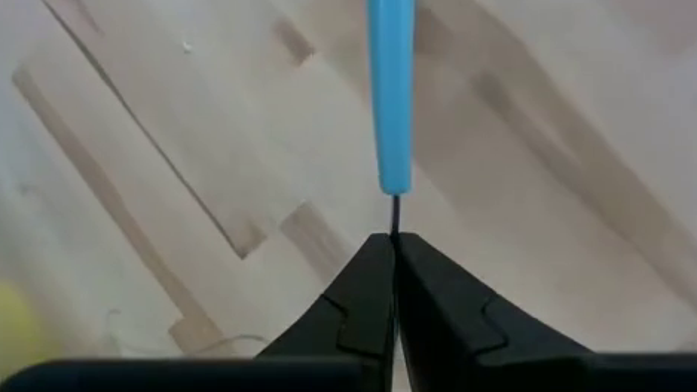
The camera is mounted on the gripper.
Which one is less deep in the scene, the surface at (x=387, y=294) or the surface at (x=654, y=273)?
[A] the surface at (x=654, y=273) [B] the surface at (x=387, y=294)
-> [B]
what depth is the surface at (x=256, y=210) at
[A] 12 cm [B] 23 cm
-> [B]
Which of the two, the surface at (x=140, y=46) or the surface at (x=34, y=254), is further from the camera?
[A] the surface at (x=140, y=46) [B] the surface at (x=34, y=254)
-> [B]
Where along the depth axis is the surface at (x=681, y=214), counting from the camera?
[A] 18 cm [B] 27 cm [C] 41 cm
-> [A]
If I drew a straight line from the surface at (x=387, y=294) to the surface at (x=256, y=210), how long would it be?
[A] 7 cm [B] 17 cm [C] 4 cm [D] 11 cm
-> [B]
